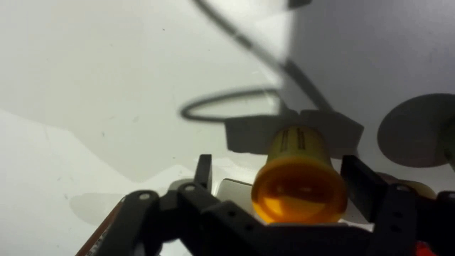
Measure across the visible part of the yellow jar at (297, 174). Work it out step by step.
True size ~ 4.4 cm
Edge pixels: (256, 174), (339, 174)
Size in pixels = 339 - 256 = 83 px
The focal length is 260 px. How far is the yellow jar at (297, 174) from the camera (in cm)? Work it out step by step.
Distance = focal length * true size / size in pixels = 260 * 4.4 / 83 = 13.8 cm
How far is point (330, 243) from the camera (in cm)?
8.7
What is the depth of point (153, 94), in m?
0.20
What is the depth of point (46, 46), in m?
0.20
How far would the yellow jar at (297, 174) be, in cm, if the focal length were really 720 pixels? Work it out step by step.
Distance = focal length * true size / size in pixels = 720 * 4.4 / 83 = 38.2 cm
